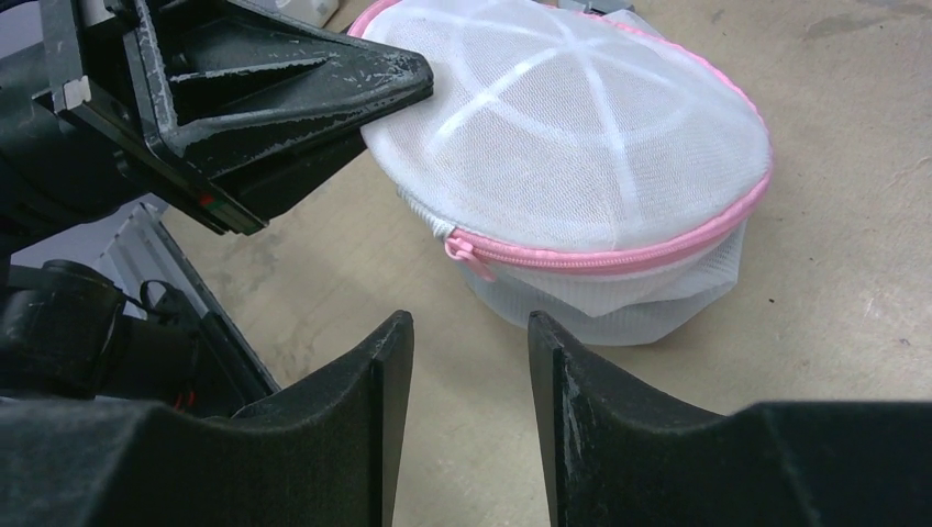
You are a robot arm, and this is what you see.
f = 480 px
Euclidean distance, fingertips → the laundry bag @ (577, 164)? approx 2.3 inches
